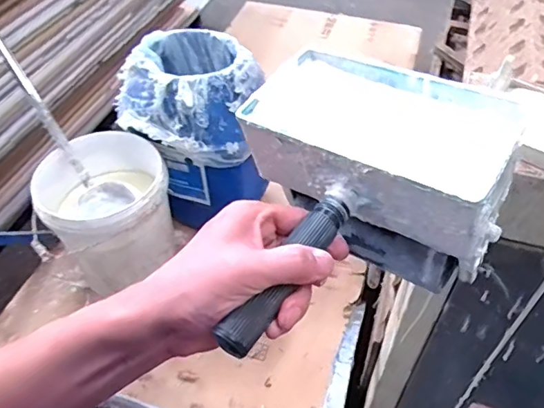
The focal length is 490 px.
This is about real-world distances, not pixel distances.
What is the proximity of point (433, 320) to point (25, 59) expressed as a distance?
61.43 inches

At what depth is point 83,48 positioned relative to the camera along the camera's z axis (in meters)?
1.88

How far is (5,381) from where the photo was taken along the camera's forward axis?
12.39 inches

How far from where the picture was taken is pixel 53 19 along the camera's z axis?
1768mm

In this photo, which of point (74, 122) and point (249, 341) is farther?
point (74, 122)

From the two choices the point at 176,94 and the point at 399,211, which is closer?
the point at 399,211

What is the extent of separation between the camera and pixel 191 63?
1.37m

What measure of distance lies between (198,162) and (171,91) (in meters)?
0.19

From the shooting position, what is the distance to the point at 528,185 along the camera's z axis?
48.9 centimetres

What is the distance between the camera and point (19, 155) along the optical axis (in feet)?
5.56

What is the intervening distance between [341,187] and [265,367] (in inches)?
39.46

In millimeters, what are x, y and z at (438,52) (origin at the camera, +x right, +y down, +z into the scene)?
(580, -528, 1678)

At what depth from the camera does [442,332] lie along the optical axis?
71.1cm

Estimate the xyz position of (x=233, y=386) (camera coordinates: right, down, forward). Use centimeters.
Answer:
(-9.7, 46.1, 124.0)

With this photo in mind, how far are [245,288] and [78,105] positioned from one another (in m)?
1.91

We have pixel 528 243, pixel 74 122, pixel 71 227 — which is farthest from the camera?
pixel 74 122

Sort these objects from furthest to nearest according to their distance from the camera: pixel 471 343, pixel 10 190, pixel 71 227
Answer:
pixel 10 190
pixel 71 227
pixel 471 343

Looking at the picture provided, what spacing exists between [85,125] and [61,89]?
0.771ft

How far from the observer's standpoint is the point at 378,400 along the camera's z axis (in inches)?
38.90

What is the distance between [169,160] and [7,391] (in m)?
1.05

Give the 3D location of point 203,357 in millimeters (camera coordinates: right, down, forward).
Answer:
(-173, 391, 1253)

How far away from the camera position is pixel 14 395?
31.9 cm

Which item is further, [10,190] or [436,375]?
[10,190]
